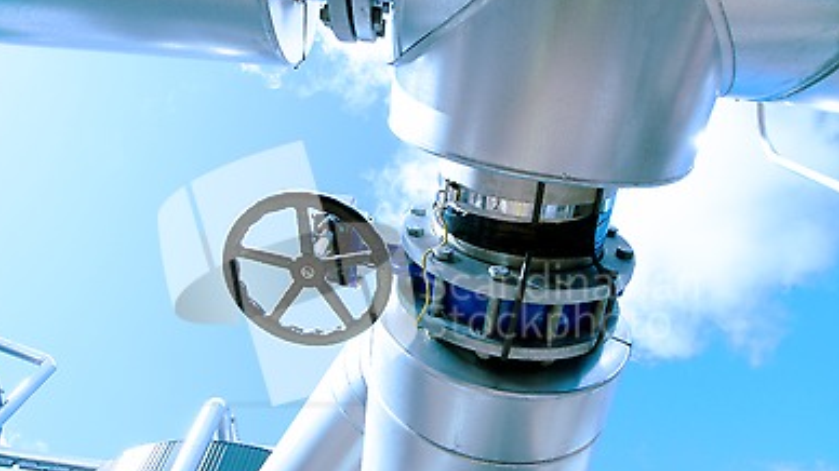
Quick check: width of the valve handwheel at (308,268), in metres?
Probably around 0.30 metres.
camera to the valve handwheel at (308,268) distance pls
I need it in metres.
The valve handwheel at (308,268) sits about 1.33 metres away.
